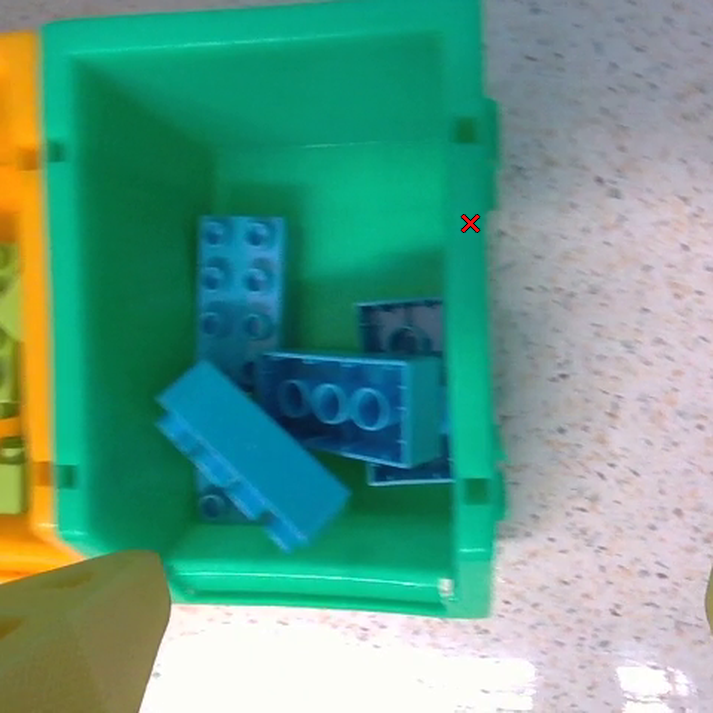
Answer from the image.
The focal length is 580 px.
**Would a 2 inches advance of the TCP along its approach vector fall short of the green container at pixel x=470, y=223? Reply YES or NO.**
YES

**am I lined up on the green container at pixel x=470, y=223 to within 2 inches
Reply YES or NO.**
YES

